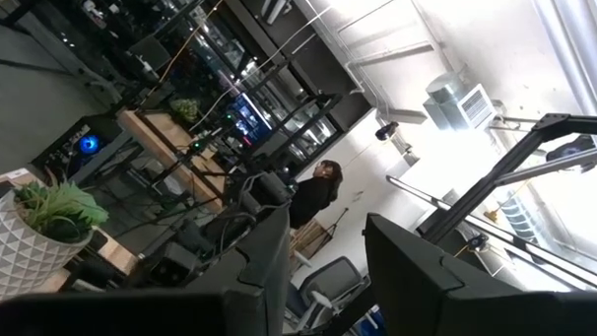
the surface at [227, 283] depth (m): 0.06
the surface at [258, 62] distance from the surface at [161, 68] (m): 1.45
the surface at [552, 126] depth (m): 0.79
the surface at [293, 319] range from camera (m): 2.79
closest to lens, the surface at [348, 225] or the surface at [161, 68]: surface at [161, 68]
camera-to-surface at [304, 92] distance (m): 5.57
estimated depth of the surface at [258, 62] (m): 5.12
